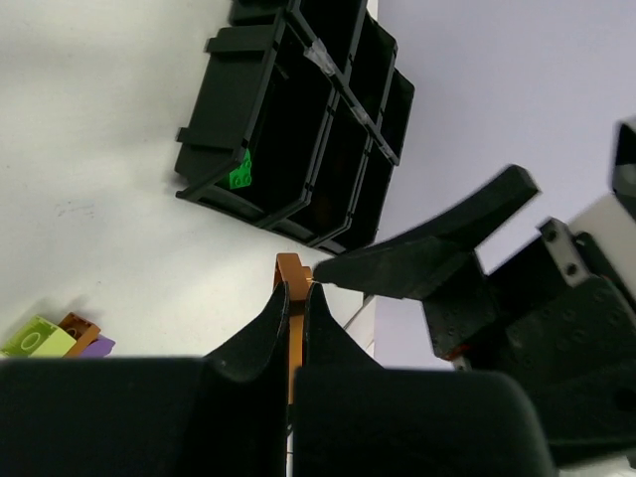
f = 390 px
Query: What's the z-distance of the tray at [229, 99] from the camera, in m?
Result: 0.341 m.
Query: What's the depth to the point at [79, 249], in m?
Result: 0.298 m.
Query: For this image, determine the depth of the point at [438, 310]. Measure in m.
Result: 0.213 m.
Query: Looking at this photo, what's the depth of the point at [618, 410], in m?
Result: 0.114 m.
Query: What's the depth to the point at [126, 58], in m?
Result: 0.301 m.
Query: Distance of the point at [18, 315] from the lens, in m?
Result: 0.270 m.
